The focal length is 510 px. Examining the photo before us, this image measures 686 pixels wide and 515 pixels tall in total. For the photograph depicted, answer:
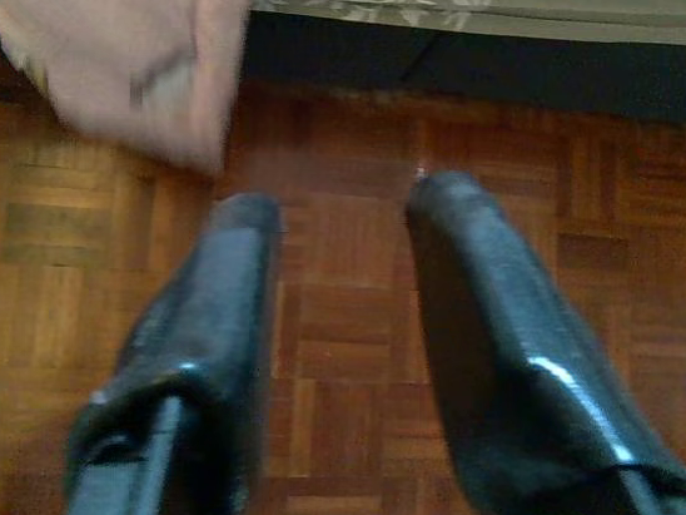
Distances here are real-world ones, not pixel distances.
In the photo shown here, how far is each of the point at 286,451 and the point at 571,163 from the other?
2.272 ft

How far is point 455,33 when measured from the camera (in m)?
0.585

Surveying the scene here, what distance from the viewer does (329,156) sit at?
2.679 feet

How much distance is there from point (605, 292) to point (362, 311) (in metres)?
0.444

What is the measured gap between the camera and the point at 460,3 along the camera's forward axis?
0.516 metres

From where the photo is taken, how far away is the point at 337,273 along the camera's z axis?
2.612ft

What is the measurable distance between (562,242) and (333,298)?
422 millimetres

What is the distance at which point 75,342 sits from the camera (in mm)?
699

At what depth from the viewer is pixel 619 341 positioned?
35.18 inches

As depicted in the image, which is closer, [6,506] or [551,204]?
[6,506]

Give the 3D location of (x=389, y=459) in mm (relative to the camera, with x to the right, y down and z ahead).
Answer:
(70, 313, 786)

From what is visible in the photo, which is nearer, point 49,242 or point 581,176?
point 49,242

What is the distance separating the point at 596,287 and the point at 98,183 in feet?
2.755

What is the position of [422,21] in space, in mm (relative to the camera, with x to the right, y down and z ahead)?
(85, -257, 539)

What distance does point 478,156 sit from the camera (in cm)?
87.1

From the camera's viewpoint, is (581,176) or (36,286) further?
(581,176)

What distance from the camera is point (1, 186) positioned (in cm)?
69.3

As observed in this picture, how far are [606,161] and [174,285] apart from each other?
1005 millimetres

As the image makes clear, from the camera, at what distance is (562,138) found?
90.5 cm

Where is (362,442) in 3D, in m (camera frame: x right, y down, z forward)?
(0.027, 0.286, 0.780)

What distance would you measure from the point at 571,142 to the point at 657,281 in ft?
0.969
